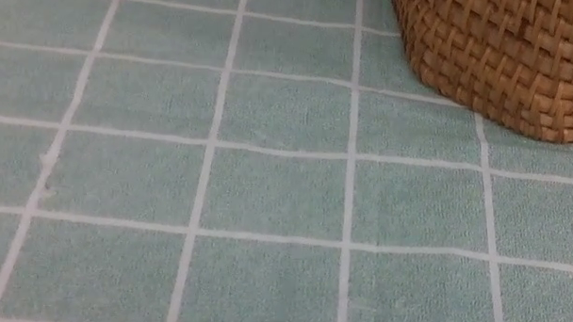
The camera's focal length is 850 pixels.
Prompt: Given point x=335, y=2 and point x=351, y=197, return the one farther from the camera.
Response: Point x=335, y=2

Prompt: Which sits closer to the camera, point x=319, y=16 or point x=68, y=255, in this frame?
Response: Point x=68, y=255

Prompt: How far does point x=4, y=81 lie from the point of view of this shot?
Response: Approximately 33.2 centimetres

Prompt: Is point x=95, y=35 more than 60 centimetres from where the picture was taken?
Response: No

